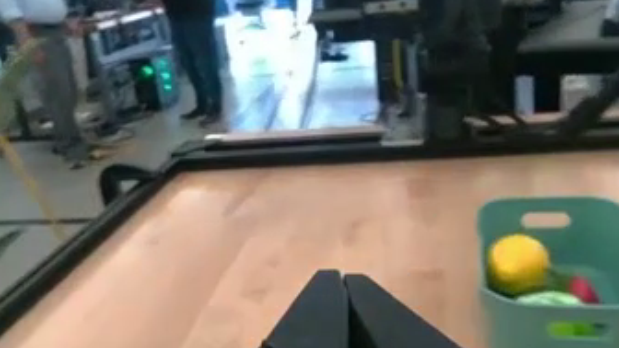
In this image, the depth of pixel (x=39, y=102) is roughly 407.4 cm.
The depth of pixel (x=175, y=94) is 469.2 cm.
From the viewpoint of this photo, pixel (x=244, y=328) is 43.9 cm away.
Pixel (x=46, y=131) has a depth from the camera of 411.1 cm.
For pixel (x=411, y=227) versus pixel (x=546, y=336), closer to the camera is pixel (x=546, y=336).
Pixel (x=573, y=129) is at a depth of 71.3 cm.
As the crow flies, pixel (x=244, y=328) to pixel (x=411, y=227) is 20.5 cm.
